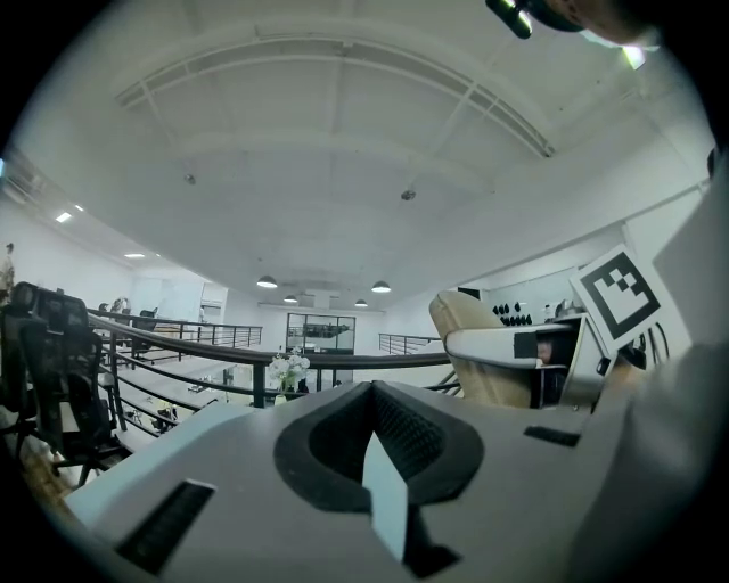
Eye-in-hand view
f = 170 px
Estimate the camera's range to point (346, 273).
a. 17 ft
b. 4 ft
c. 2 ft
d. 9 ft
a
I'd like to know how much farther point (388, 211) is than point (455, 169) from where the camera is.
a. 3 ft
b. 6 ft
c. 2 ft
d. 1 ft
a
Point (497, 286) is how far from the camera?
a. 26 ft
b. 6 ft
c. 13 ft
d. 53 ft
c
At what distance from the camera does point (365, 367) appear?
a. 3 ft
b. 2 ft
a
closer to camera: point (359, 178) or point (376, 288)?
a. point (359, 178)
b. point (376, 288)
a
